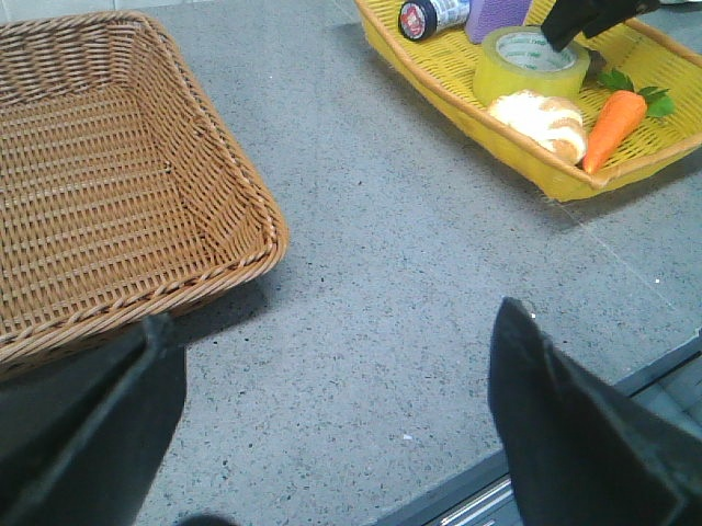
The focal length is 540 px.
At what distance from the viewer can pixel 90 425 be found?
0.244ft

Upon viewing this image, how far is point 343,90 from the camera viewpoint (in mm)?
580

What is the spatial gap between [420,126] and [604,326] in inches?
10.24

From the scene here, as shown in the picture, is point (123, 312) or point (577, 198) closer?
point (123, 312)

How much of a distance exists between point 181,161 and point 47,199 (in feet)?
0.327

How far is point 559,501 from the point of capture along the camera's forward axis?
8.3cm

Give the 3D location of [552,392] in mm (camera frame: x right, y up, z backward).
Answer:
(32, -24, -86)

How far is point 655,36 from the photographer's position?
0.592 metres

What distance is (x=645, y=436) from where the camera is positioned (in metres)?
0.069

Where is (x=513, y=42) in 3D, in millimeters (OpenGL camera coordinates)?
(174, 212, -582)

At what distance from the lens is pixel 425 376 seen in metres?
0.348

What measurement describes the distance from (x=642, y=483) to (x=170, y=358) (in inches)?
2.95

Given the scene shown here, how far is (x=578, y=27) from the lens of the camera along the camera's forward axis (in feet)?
1.682

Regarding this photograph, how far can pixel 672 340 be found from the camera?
0.390m

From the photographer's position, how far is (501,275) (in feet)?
1.364

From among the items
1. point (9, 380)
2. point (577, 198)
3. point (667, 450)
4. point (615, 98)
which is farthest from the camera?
point (615, 98)

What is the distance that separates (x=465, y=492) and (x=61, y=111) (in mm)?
443

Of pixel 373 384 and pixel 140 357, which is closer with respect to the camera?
pixel 140 357

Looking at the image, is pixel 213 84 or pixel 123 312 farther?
pixel 213 84

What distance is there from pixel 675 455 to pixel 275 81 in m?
0.563

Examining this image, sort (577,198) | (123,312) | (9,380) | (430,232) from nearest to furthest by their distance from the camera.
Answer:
1. (123,312)
2. (9,380)
3. (430,232)
4. (577,198)

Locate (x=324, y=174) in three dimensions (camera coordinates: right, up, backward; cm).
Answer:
(-2.5, 5.7, -47.9)

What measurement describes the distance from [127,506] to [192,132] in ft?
1.177
